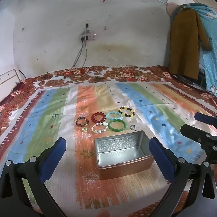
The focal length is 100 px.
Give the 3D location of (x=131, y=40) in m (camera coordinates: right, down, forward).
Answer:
(0.283, -0.837, 1.047)

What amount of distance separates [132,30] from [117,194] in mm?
1428

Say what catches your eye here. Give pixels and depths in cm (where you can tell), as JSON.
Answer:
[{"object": "red bead bracelet", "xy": [98, 117]}, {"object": "bed", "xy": [22, 93], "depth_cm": 68.0}, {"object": "white pearl bracelet", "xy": [99, 127]}, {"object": "green bangle", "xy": [117, 126]}, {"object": "silver ring", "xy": [132, 127]}, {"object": "dark multicolour bead bracelet", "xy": [82, 121]}]

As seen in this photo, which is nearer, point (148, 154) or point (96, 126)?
point (148, 154)

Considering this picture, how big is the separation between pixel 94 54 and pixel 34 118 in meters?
0.950

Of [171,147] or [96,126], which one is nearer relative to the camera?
[171,147]

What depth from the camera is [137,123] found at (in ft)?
1.363

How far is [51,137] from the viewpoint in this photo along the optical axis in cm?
32.9

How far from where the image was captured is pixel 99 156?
278mm

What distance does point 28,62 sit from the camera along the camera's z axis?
873 millimetres

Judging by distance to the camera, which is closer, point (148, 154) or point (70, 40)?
point (148, 154)

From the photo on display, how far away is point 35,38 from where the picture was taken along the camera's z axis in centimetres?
74.9

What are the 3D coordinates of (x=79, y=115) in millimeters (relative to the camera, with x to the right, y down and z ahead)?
(-137, 32, 467)

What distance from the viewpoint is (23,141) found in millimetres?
287

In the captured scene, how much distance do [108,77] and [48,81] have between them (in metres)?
0.617

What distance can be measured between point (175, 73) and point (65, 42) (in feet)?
4.565

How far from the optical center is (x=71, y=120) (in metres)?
0.428

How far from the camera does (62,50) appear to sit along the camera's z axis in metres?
0.941
